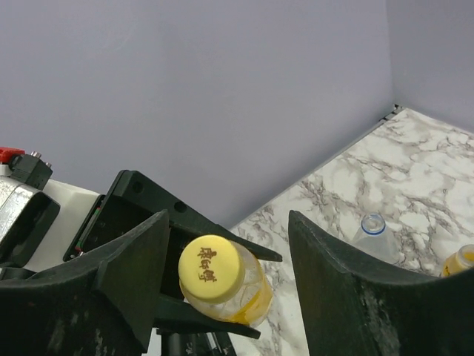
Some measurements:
From the yellow bottle seen at column 223, row 279 to the yellow cap seen at column 211, row 270: what is the 3D move in camera-relative left/right, up/down and forward/back?
=> left 0.5 cm, then up 0.4 cm, then forward 0.2 cm
Is the yellow cap seen at column 211, row 270 broader than 1 cm?
A. No
B. Yes
=> B
